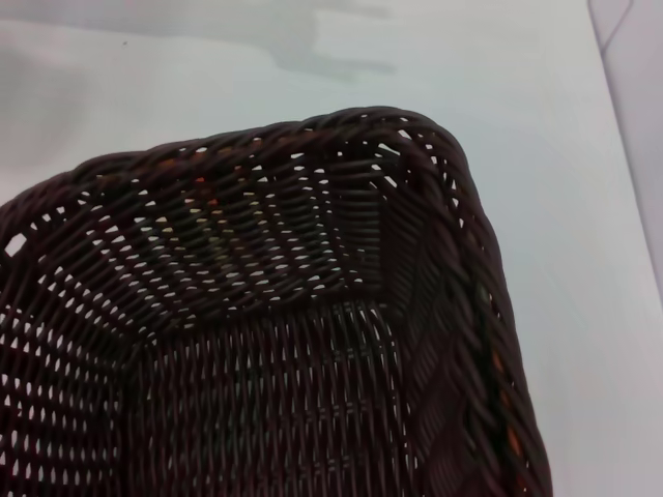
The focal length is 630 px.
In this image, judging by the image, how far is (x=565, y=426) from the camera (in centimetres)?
33.5

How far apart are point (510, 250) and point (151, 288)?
0.210m

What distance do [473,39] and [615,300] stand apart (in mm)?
223

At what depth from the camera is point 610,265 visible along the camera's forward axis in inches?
15.20

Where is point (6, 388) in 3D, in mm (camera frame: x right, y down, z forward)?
(-134, 56, 256)

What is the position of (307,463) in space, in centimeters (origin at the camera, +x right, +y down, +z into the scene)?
(-1.5, 10.3, 30.5)

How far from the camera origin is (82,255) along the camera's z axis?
0.918 feet

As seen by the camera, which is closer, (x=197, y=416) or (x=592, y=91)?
(x=197, y=416)

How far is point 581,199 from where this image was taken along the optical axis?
41.0 cm

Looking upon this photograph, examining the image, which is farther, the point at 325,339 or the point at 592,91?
the point at 592,91

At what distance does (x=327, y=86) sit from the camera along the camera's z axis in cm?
43.8

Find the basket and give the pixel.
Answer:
[311,249]

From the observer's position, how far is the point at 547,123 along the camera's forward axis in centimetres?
44.1

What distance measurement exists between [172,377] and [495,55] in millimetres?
327

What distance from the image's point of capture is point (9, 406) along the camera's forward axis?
25.6 centimetres

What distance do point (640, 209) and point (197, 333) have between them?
0.959 ft

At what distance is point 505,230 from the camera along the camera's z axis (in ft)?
1.277

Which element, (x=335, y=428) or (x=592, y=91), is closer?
(x=335, y=428)
